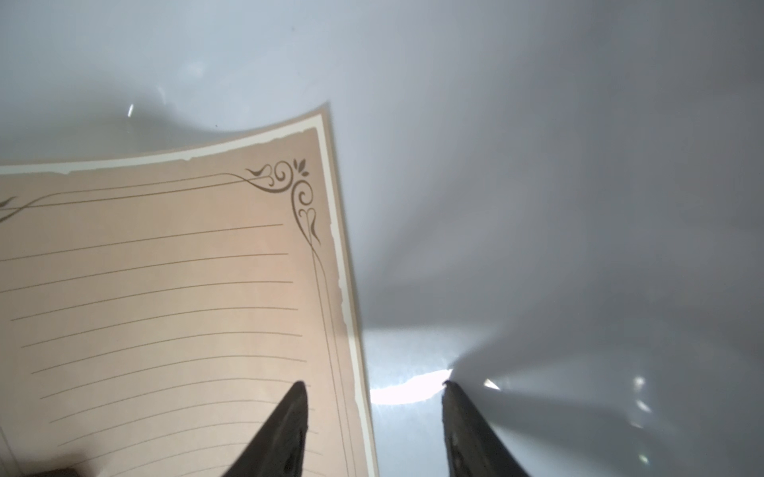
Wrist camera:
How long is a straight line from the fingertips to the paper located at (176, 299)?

4.2 inches

